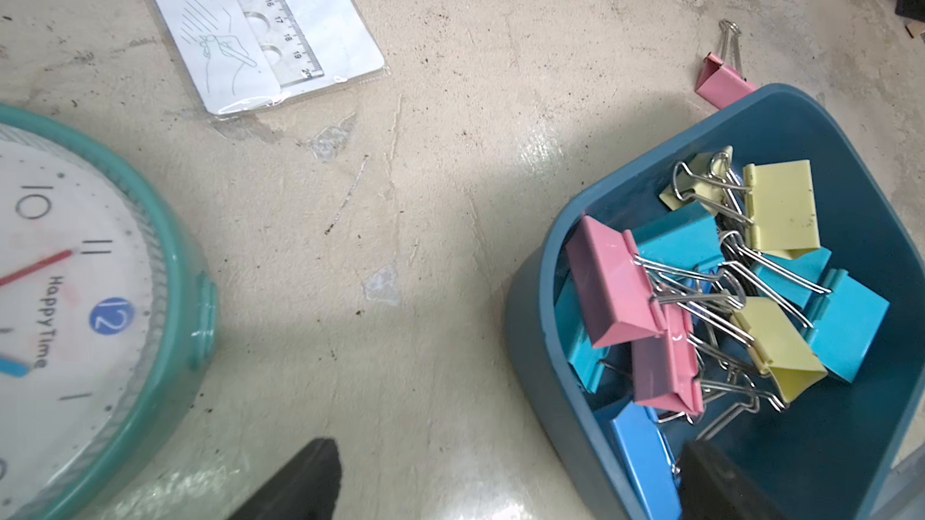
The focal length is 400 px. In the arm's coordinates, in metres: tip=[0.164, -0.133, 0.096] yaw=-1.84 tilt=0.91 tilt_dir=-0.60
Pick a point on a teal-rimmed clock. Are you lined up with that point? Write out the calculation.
Teal-rimmed clock: at (53, 318)
Going straight down, the gripper lands at: (446, 436)
Error right in the image ≈ -0.114 m
Error up in the image ≈ 0.031 m
Image right, in the arm's axes = (cos(yaw), sin(yaw)) = (cos(-1.84), sin(-1.84)) = (-0.266, -0.964)
Image up, in the arm's axes = (-sin(yaw), cos(yaw)) = (0.964, -0.266)
Move = error right × image right + error up × image up = -0.114 × (-0.266, -0.964) + 0.031 × (0.964, -0.266) = (0.060, 0.102) m
Target = tip + move = (0.164, -0.133) + (0.060, 0.102) = (0.224, -0.031) m
Length of the move = √(0.060² + 0.102²) = 0.118 m
Lined up (within 0.02 m)? 0.118 ≥ 0.02, so no
